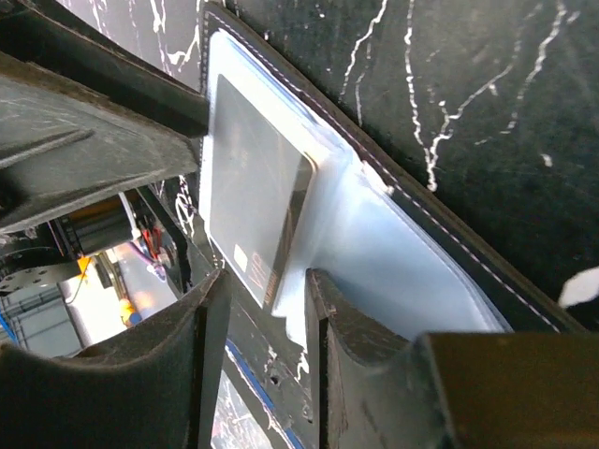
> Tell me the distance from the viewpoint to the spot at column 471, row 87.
Around 8.2 centimetres.
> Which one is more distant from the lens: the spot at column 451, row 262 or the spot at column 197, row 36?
The spot at column 197, row 36.
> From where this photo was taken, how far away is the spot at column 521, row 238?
Around 8.5 centimetres.
